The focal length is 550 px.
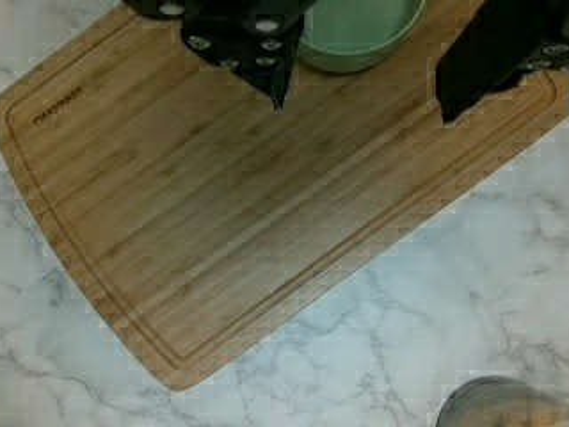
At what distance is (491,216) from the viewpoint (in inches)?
17.88

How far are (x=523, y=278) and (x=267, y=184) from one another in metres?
0.218

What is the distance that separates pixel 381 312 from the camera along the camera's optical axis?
1.471ft

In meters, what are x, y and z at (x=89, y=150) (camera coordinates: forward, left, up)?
(0.453, 0.163, 0.053)

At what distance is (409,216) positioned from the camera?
0.445m

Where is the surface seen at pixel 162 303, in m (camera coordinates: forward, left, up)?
(0.435, 0.097, -0.072)

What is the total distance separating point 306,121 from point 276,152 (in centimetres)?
3.5

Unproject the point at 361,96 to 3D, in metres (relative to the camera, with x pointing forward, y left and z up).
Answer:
(0.453, -0.063, 0.096)

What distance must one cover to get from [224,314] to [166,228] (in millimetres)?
84

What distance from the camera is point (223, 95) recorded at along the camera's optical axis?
45.5 centimetres

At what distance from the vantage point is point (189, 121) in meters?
0.452

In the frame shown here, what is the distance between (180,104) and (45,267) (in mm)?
180

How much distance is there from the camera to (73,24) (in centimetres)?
48.1

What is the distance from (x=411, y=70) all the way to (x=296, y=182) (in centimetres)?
13.3

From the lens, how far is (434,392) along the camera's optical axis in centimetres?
44.2

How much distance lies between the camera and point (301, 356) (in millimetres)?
446

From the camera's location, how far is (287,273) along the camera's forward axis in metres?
0.438

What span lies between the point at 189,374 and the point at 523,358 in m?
0.263
